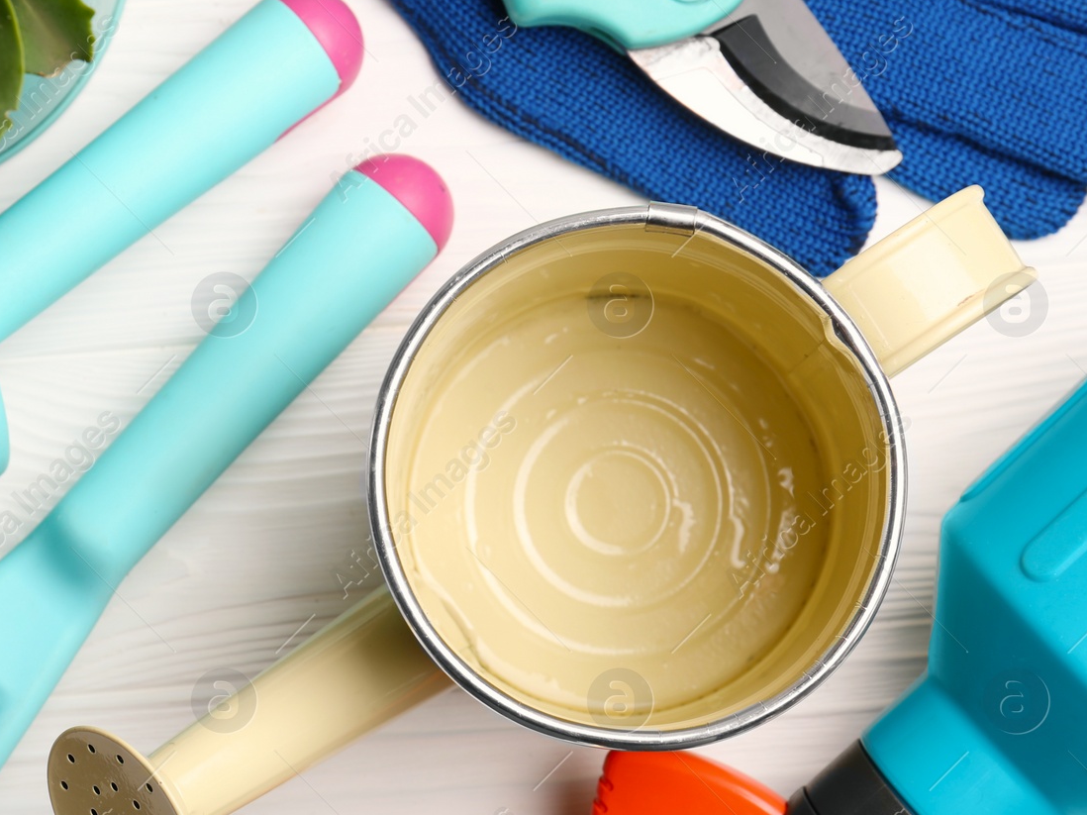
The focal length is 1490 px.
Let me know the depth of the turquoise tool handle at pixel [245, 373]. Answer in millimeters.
399 mm
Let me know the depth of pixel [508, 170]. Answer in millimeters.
434 mm
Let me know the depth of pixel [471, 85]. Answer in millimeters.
431 mm
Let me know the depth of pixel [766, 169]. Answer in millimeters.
434 mm
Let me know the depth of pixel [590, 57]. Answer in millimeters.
433 mm
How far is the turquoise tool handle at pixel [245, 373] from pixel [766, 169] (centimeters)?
16.4 cm
